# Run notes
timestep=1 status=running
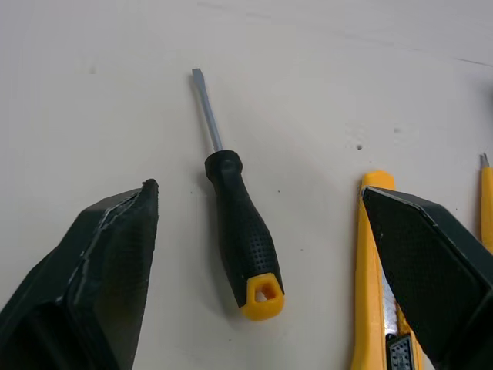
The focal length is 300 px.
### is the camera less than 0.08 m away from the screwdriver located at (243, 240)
No.

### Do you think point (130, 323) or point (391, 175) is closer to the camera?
point (130, 323)

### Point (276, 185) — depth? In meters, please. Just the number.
0.168

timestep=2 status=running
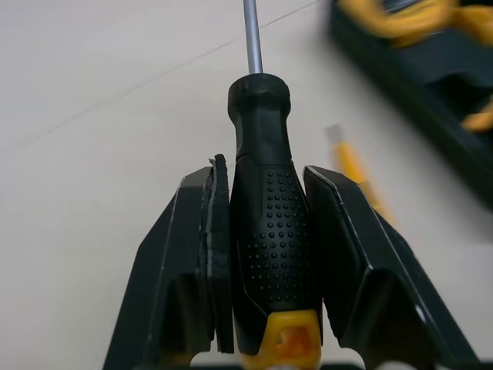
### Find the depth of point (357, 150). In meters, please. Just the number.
0.193

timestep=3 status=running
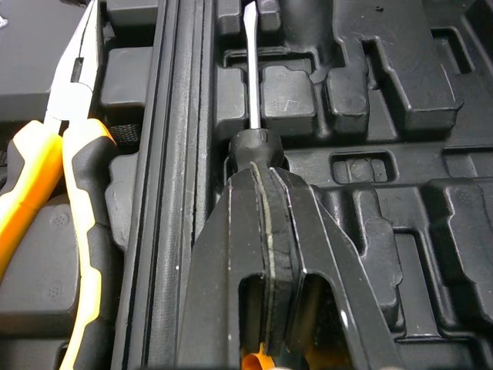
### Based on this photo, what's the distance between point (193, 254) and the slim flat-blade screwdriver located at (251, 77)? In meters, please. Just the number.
0.092

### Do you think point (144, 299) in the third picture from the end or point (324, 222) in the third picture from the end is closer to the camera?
point (144, 299) in the third picture from the end

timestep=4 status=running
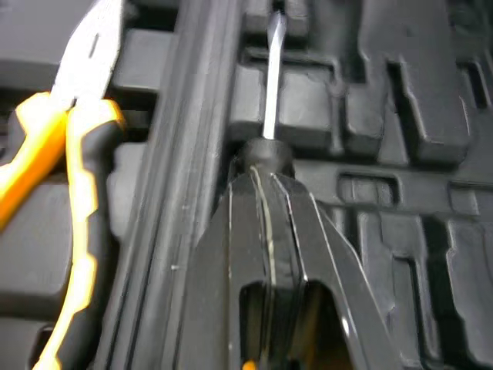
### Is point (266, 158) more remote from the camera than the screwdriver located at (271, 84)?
No.

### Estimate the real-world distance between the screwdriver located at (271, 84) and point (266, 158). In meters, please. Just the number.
0.042

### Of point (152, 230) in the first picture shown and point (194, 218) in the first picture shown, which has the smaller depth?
point (152, 230) in the first picture shown

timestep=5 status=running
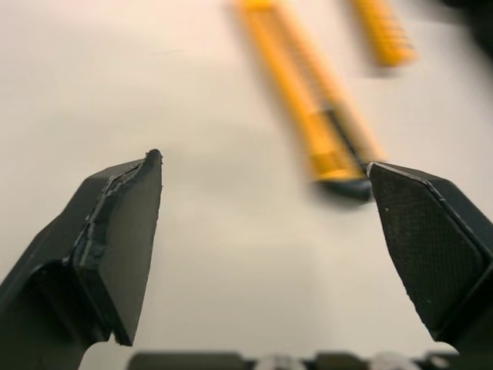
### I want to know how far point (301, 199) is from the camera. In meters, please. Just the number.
0.138

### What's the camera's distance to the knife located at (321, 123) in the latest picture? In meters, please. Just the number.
0.158

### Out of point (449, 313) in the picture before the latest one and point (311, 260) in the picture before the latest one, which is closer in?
point (311, 260) in the picture before the latest one

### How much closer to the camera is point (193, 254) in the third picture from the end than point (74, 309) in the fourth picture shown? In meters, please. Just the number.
0.028

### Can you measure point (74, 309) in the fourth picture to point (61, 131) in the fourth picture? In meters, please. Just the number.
0.065

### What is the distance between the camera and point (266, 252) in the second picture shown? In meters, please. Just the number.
0.069

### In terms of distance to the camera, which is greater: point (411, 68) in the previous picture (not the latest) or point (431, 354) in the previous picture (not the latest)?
point (411, 68) in the previous picture (not the latest)

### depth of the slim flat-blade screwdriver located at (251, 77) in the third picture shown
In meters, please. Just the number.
0.130

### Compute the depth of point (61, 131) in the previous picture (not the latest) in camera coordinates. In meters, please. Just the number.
0.114

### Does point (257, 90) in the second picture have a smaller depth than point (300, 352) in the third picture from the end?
No.

